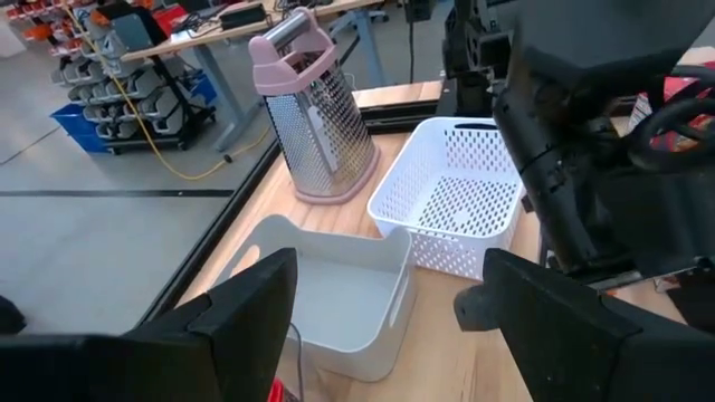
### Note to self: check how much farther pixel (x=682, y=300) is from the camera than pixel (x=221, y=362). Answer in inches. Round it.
6

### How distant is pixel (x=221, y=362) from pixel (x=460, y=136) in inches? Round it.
18

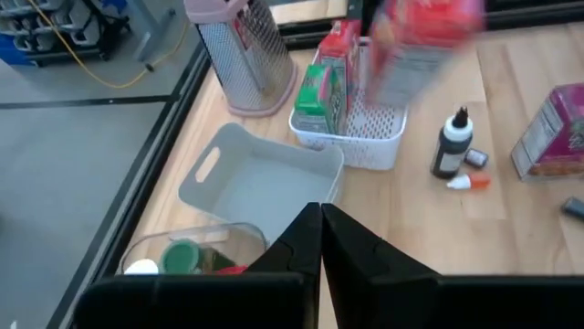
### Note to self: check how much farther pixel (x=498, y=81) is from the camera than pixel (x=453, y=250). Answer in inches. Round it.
4

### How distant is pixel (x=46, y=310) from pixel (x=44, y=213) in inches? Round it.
25

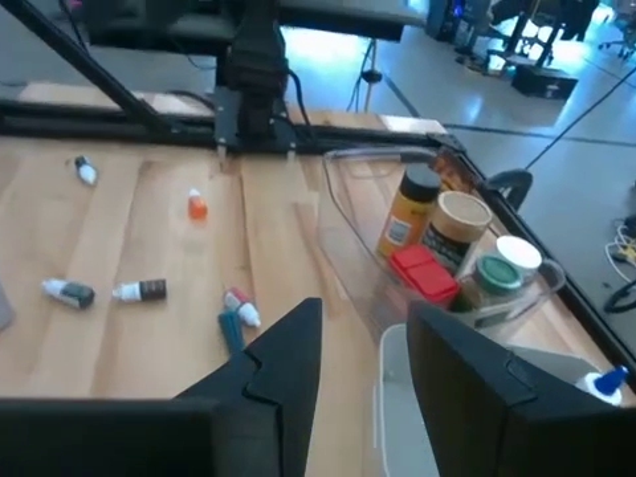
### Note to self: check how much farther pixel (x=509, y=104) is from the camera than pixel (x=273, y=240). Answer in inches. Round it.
127

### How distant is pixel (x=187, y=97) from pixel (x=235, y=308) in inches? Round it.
20

